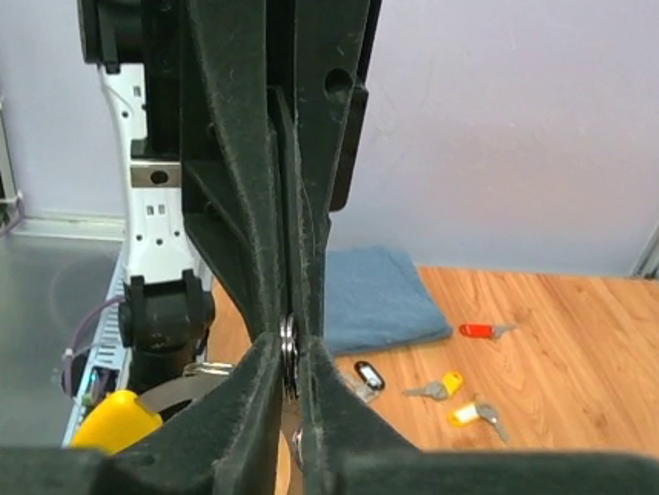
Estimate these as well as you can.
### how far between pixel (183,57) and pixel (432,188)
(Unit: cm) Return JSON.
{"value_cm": 75.6}

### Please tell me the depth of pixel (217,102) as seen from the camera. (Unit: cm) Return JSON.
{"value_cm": 15.9}

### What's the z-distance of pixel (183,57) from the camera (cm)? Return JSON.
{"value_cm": 17.5}

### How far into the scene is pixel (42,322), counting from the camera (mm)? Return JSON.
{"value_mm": 696}

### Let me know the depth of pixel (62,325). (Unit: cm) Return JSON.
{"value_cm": 69.7}

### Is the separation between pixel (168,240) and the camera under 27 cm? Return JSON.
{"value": false}

